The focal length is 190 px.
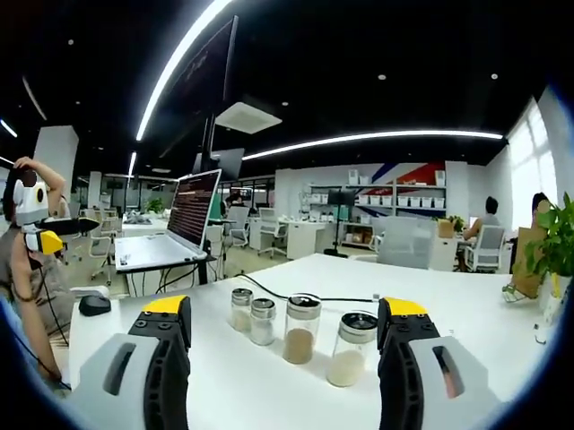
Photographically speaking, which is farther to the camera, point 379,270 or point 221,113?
point 221,113

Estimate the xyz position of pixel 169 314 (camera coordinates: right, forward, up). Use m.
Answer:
(-0.063, 0.078, -0.054)

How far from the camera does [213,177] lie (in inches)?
20.16

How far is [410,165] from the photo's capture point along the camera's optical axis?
3964 mm

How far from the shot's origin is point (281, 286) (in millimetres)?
608

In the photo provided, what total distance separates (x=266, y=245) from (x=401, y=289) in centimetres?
342.1

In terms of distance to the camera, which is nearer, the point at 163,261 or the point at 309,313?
the point at 309,313

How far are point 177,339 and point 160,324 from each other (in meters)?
0.013

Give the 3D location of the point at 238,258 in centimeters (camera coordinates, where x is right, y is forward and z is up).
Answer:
(-86.6, 335.0, -80.6)

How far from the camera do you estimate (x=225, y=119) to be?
2852 mm

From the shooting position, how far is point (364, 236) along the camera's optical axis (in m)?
4.643

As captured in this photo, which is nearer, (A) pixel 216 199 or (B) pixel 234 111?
(A) pixel 216 199

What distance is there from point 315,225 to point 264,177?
2580 mm

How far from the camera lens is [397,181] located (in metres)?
4.214

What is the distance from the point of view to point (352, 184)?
4849mm

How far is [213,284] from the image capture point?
56.9cm

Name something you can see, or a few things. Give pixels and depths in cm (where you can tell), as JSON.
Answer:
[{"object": "brown-filled bottle", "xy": [301, 330], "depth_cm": 24.8}, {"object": "open laptop", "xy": [192, 211], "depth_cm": 55.0}, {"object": "black mouse", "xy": [92, 305]}, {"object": "pale-filled bottle", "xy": [350, 349], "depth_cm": 18.8}]

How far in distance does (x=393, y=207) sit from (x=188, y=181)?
182.06 inches
